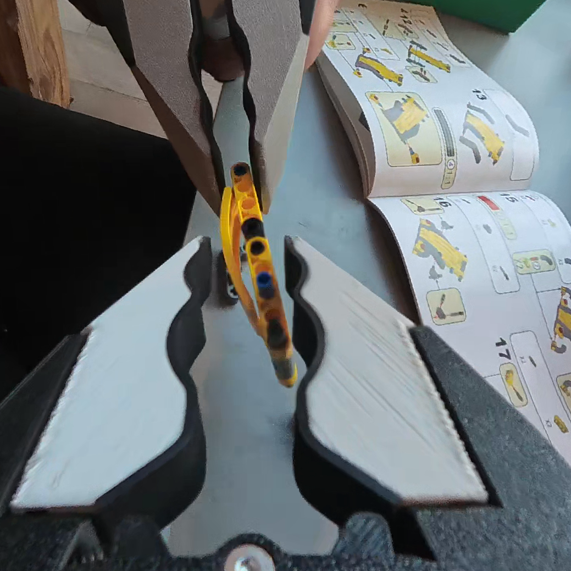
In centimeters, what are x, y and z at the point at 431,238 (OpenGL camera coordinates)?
(7.9, 2.6, -25.3)

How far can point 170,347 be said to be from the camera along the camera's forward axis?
3.52 inches

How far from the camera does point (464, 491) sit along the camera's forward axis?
0.219 ft

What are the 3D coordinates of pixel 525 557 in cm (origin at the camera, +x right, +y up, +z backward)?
(3.0, -3.5, -5.9)

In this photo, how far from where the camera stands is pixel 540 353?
0.254 meters

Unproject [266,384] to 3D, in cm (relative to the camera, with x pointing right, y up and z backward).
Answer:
(-1.0, -4.5, -20.0)

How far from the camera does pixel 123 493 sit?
62 millimetres

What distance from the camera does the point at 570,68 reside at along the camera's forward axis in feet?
1.325

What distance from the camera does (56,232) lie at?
319 mm

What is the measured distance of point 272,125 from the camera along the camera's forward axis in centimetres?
15.9

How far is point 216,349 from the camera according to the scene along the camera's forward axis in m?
0.200

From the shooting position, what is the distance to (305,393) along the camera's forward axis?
0.081 meters
